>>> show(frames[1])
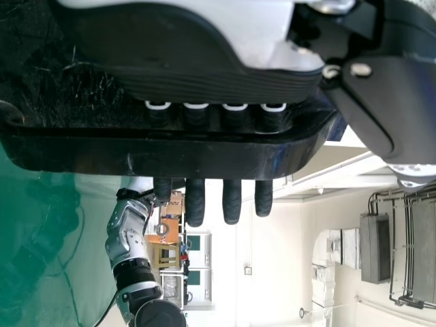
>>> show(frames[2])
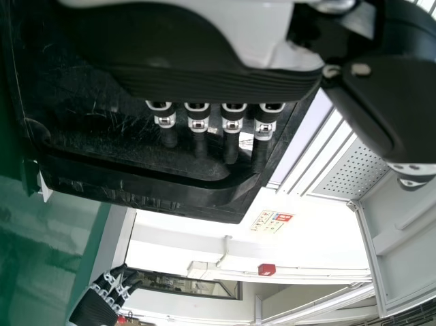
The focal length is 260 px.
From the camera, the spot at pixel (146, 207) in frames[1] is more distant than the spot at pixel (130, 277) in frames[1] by 119mm.
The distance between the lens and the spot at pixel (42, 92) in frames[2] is 170mm.
